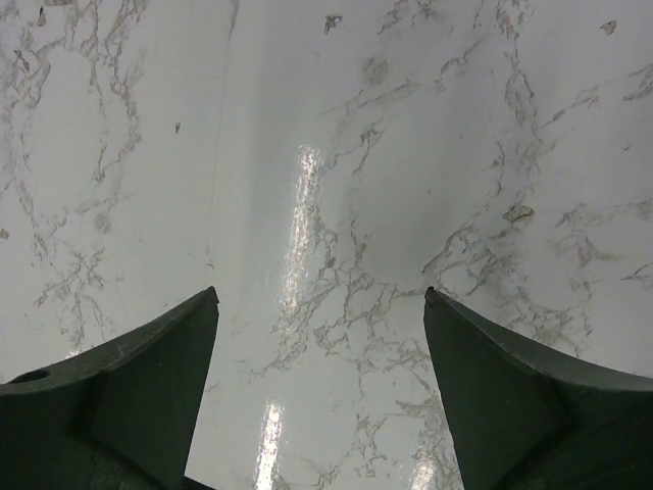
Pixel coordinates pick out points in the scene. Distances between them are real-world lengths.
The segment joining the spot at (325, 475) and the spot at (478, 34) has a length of 256 millimeters.
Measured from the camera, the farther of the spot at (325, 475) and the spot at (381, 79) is the spot at (325, 475).
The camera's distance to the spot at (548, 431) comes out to 67 millimeters.
